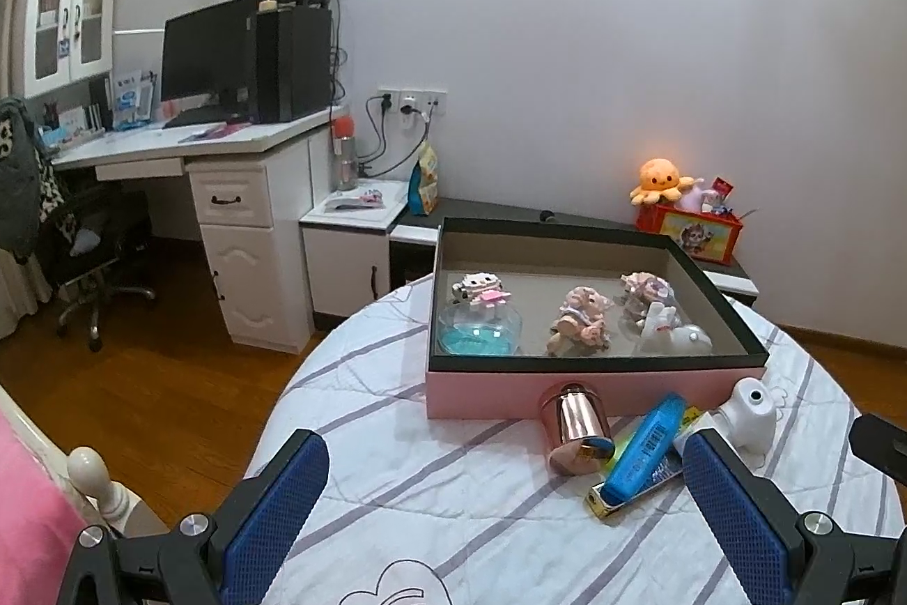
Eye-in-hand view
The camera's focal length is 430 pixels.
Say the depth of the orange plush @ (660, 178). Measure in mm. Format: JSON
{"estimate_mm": 1261}
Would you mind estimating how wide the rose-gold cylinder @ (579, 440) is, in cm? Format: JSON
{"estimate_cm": 4.2}
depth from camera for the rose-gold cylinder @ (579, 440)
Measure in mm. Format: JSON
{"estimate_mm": 258}
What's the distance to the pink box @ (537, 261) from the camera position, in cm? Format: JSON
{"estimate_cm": 50.0}
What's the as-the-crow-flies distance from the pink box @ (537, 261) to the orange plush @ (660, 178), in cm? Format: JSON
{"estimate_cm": 96.1}
